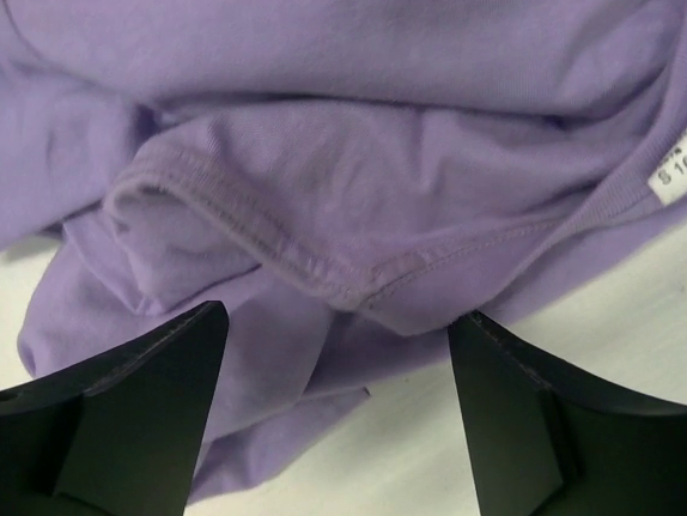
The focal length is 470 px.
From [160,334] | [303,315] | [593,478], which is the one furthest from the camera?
[303,315]

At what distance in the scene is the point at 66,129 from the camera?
0.518 ft

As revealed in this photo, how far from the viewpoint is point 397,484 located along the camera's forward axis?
0.183 m

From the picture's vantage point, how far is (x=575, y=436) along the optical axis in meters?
0.064

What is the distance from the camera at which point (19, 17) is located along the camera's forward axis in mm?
138

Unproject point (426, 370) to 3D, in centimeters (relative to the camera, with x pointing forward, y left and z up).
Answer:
(17.7, -3.2, -4.3)

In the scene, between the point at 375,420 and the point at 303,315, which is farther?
the point at 375,420

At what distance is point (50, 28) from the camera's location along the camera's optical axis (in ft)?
0.443

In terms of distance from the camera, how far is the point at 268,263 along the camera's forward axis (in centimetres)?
13.7

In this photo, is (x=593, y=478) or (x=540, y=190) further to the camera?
(x=540, y=190)

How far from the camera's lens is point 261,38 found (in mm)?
121

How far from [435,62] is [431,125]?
0.018m

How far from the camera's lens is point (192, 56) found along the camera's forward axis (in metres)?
0.126

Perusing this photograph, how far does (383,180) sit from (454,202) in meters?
0.022

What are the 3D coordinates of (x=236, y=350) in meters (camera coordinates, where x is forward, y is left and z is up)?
(0.156, 0.035, -0.031)

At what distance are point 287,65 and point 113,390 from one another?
89mm

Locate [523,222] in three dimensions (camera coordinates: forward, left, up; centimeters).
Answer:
(13.9, -5.4, 1.1)

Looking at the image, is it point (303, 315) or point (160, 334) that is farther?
point (303, 315)

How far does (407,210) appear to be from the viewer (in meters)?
0.141

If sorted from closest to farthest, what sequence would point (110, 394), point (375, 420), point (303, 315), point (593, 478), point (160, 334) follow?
point (593, 478)
point (110, 394)
point (160, 334)
point (303, 315)
point (375, 420)

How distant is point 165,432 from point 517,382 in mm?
76

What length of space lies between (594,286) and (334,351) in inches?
3.68
